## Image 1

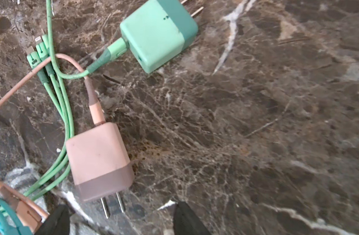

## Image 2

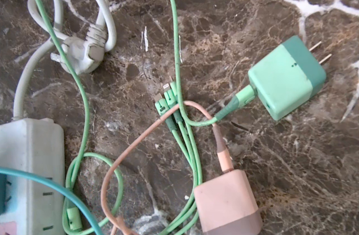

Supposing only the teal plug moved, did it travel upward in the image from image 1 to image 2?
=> No
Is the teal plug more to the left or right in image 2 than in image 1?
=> Right
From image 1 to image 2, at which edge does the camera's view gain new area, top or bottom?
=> Top
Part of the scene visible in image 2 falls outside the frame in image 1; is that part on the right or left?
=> Left
